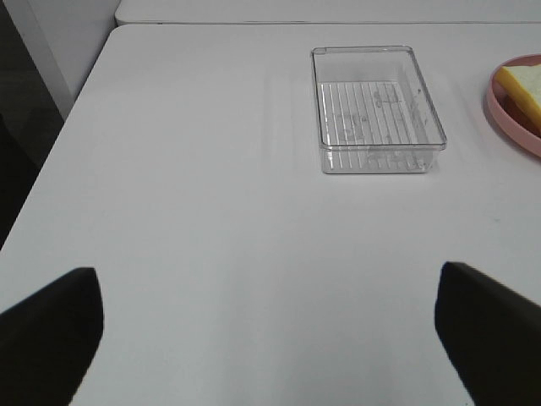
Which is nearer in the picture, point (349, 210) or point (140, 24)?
point (349, 210)

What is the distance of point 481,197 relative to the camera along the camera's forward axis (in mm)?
453

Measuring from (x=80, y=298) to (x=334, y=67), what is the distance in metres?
0.525

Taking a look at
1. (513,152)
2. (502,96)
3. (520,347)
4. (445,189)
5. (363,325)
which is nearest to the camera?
(520,347)

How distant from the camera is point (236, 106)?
0.555 meters

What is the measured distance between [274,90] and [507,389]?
520 millimetres

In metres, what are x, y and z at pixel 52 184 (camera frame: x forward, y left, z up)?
(0.470, 0.241, 0.000)

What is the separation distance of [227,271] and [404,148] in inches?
8.80

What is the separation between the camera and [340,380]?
1.090ft

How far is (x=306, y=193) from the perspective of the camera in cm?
45.8

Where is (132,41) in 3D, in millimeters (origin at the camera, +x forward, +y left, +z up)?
(661, 215, 224)

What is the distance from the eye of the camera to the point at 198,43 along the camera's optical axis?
655 millimetres

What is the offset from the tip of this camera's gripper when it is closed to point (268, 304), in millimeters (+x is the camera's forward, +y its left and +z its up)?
(253, 0, -76)

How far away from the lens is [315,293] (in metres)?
0.381

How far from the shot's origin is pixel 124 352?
0.349 m

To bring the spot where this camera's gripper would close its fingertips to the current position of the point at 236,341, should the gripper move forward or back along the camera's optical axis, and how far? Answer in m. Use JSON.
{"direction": "forward", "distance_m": 0.233}

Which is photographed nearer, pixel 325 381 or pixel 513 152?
pixel 325 381

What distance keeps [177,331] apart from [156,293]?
0.143 ft

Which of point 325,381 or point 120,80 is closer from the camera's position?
point 325,381

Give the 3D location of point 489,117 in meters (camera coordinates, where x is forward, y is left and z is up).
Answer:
(0.535, -0.281, 0.084)

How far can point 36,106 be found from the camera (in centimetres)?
175.5

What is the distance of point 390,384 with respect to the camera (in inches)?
12.99

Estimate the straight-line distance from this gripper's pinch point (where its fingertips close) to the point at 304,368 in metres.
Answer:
0.249

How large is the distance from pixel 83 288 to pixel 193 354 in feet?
0.870

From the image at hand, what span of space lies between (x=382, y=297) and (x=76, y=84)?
0.485 m

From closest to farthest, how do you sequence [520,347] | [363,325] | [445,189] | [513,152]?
[520,347], [363,325], [445,189], [513,152]

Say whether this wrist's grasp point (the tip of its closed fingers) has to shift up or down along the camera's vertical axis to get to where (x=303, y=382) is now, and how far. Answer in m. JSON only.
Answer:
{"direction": "down", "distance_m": 0.125}
